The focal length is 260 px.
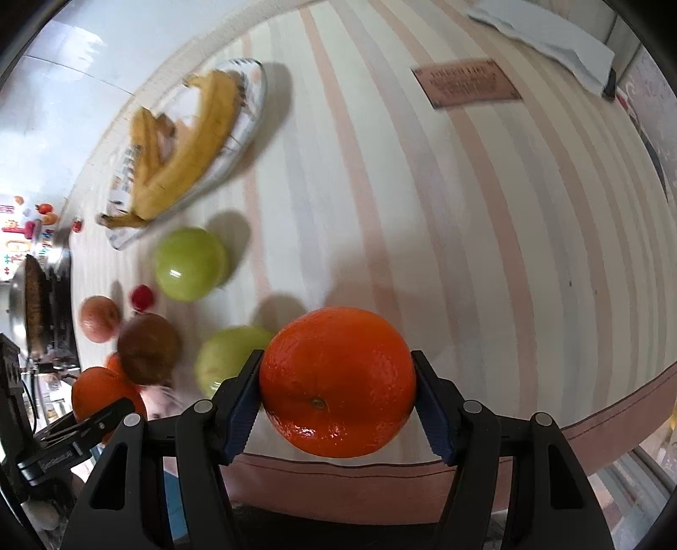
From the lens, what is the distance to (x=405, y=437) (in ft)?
0.486

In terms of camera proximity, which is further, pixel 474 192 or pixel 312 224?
pixel 312 224

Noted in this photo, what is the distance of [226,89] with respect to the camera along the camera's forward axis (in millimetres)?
166

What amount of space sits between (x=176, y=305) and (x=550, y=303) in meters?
0.302

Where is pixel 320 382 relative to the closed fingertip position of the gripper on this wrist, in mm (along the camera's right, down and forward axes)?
(-7, -5, -48)

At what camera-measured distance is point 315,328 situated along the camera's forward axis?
0.299 ft

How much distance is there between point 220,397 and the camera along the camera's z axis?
0.077 meters

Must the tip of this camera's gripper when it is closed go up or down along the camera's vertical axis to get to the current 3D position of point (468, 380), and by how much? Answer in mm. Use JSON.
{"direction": "down", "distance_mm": 19}

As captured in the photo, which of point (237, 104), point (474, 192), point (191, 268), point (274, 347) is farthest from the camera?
point (237, 104)

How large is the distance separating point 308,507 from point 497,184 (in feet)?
0.959

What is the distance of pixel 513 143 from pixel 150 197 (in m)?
0.284

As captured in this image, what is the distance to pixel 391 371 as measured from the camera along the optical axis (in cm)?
8.4

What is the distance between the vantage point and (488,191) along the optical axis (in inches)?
5.24

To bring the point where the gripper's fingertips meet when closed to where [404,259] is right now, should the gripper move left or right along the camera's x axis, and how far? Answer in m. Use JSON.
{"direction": "right", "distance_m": 0.039}

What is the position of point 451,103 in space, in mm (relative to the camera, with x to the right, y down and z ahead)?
(81, -131, 138)

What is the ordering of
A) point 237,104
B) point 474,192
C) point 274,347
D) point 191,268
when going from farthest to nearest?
point 237,104
point 191,268
point 474,192
point 274,347

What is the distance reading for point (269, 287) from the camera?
182 millimetres

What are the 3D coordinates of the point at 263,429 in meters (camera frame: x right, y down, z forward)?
(-0.059, 0.116, 0.185)

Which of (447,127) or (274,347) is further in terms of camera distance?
(447,127)

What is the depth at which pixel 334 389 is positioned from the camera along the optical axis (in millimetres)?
81

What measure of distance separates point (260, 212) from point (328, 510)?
25.6 centimetres

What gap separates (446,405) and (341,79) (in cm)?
23.1

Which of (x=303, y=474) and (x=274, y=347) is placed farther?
(x=303, y=474)

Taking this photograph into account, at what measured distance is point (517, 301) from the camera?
0.128 meters

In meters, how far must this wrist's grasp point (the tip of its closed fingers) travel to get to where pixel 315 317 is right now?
0.042

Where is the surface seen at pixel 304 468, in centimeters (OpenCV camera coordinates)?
(-2.6, 14.5, 17.2)

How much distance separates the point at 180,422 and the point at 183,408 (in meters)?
0.214
